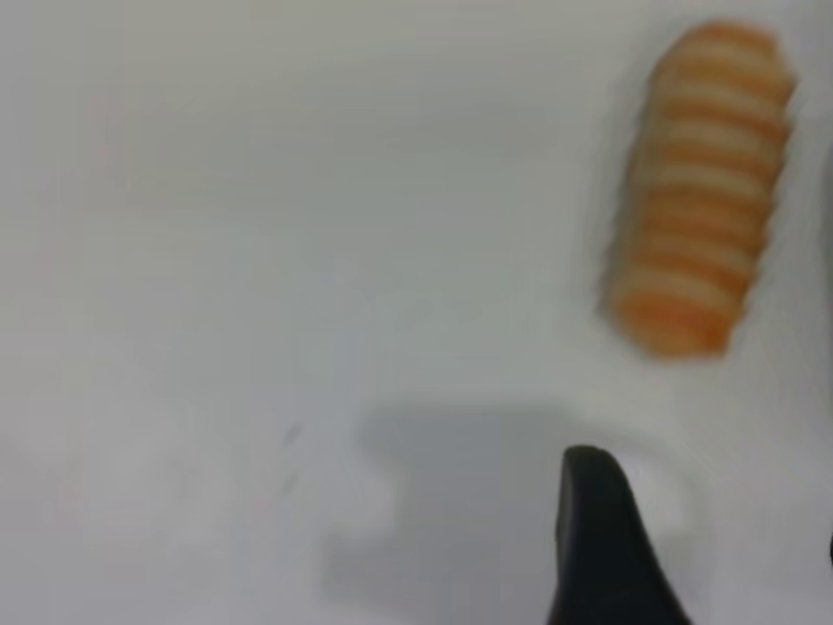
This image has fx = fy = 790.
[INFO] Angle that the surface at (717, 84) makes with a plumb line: 84 deg
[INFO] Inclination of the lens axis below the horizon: 77 deg
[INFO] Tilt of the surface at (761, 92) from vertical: 70 deg
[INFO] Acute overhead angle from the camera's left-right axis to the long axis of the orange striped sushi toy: 74 deg
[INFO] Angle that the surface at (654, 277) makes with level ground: 25 deg
